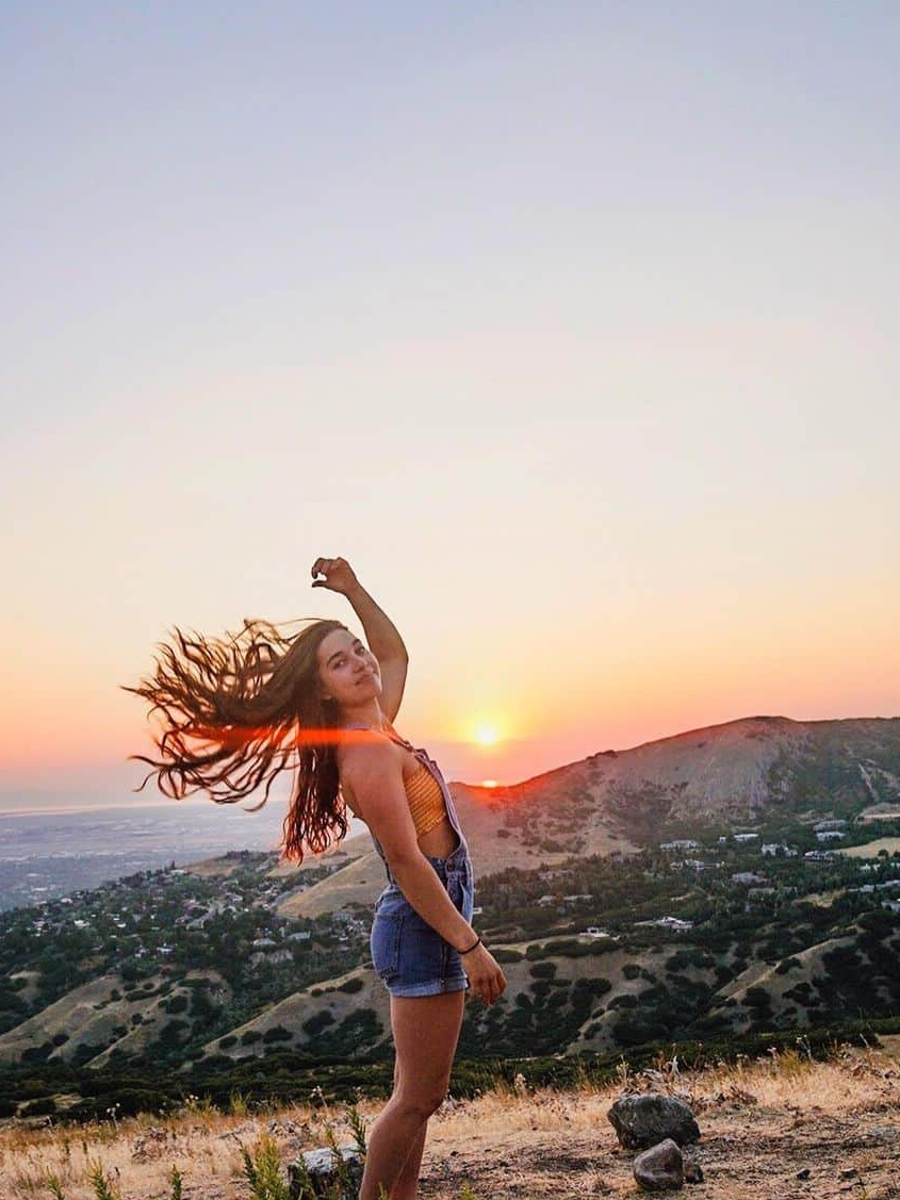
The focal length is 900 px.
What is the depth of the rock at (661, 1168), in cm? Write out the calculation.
Opposite edges: (664, 1140), (664, 1191)
Actual span ≈ 27.8 cm
Span in pixels = 1191 - 1140 = 51 px
Distance from the camera = focal length × actual span / span in pixels = 900 × 27.8 / 51 = 490.6 cm
